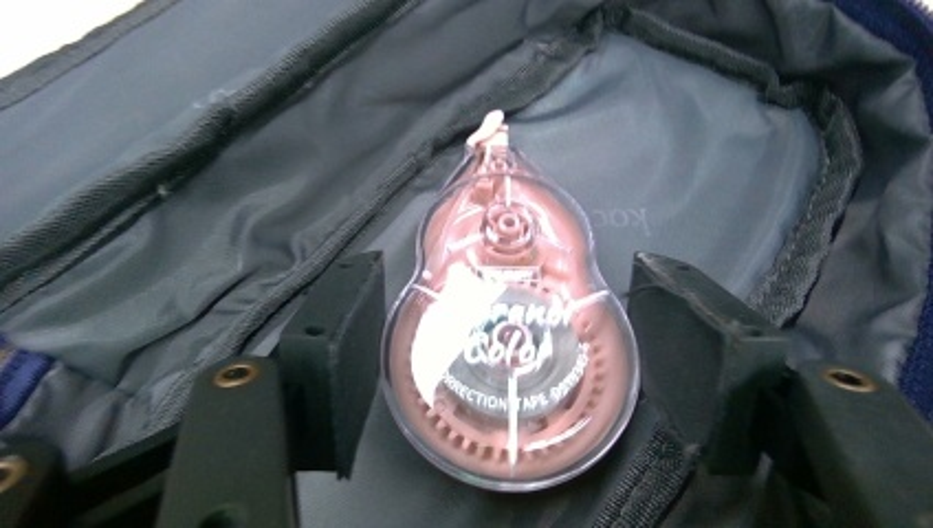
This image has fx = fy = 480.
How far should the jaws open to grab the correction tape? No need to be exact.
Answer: 0.04 m.
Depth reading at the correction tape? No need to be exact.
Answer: 0.08 m.
